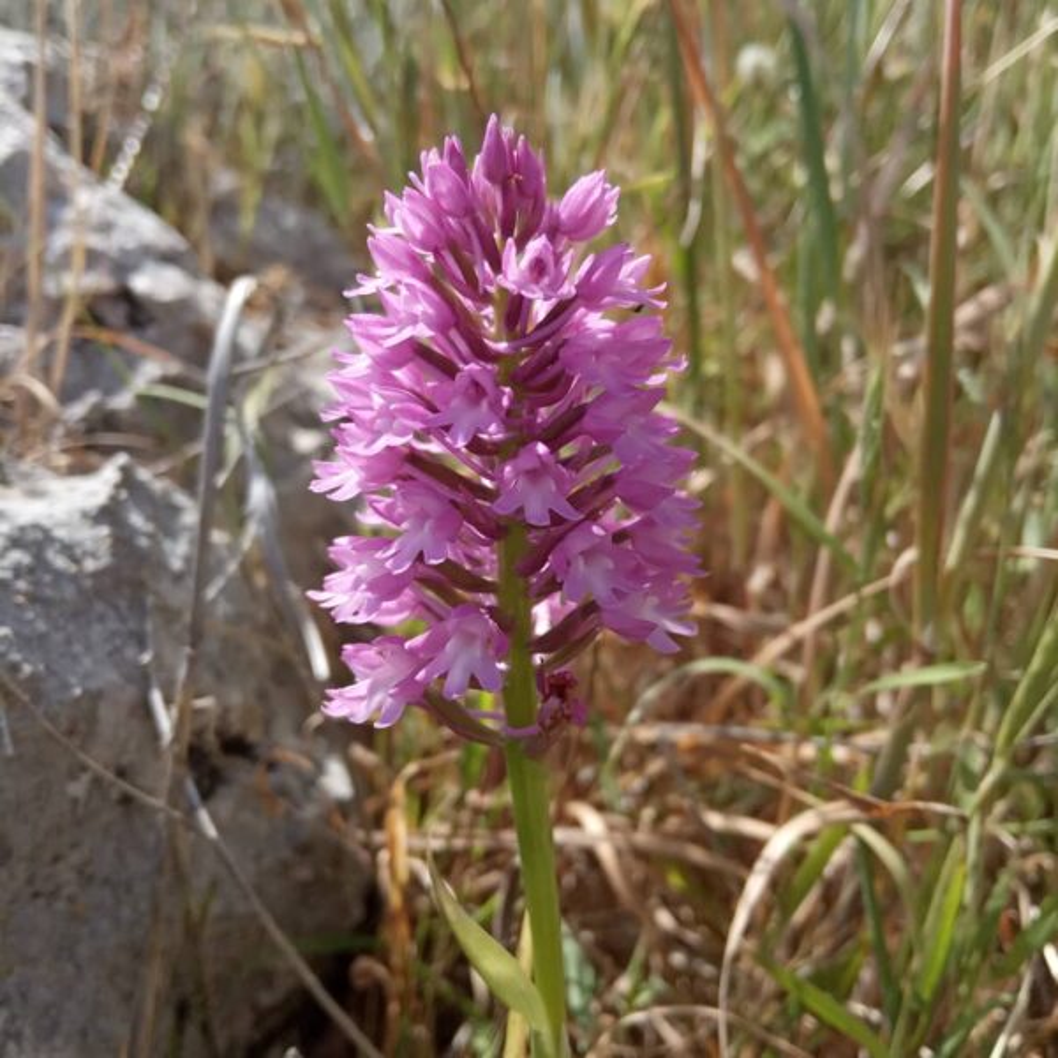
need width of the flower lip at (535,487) It's about 1.0 centimeters across.
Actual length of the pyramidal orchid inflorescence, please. 7.3 centimeters, roughly.
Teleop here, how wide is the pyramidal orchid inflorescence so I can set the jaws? roughly 4.4 centimeters
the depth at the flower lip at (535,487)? Close to 24.9 centimeters.
